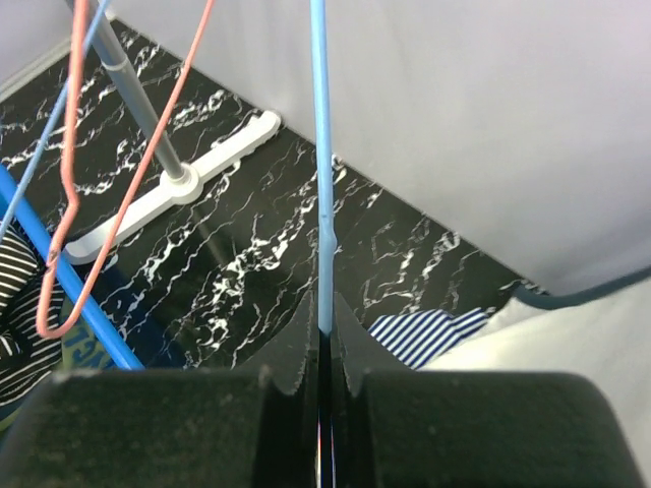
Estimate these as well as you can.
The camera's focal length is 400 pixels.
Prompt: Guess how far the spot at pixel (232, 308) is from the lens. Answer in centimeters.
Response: Around 55.0 cm.

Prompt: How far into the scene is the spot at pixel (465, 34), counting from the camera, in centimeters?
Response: Around 35.0 cm.

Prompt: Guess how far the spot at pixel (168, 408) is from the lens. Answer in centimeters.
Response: Around 3.2 cm.

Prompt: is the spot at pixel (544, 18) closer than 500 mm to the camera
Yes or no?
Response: Yes.

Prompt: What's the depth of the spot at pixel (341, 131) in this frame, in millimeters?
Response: Around 584 mm.

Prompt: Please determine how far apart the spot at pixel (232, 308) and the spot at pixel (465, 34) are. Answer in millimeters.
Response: Around 424 mm.

